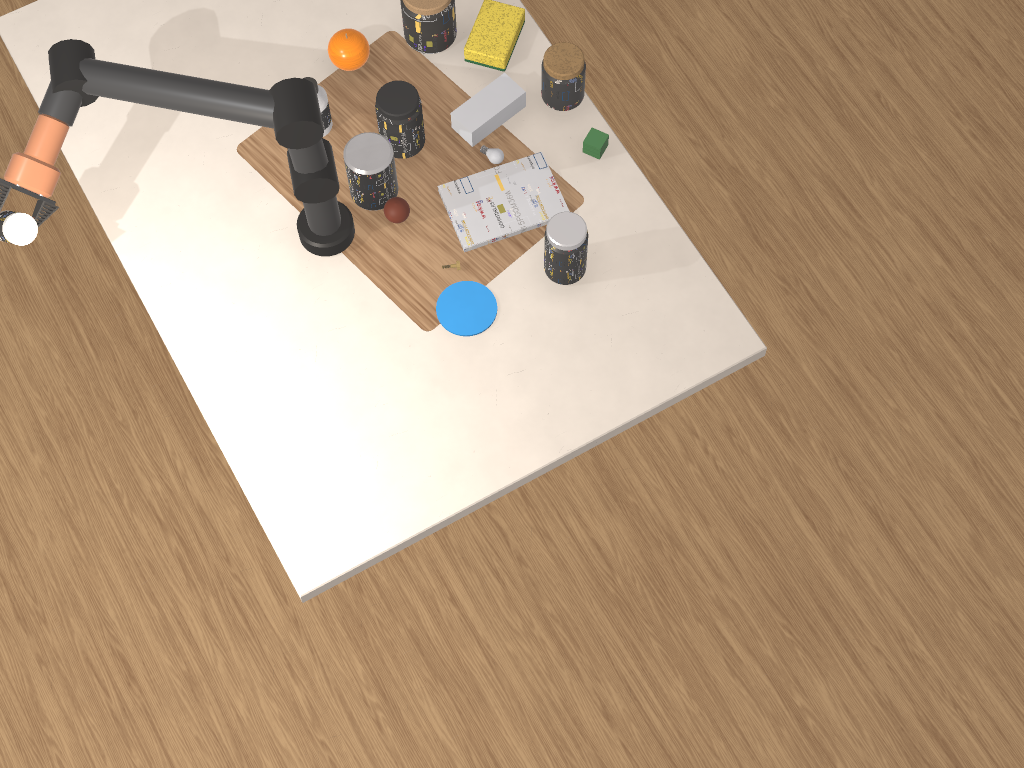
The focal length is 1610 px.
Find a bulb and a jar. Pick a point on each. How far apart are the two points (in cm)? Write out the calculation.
Bulb: at (493, 154), depth: about 247.3 cm
Jar: at (565, 248), depth: about 230.3 cm
Offset in the image plane: about 19.0 cm
Depth offset = 247.3 - 230.3 = 17.0 cm
Total distance = sqrt(offset in the image plane^2 + depth offset^2) = sqrt(19.0^2 + 17.0^2) = 25.5 cm
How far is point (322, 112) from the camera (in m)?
2.46
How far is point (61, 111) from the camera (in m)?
2.24
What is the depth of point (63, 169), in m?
3.54
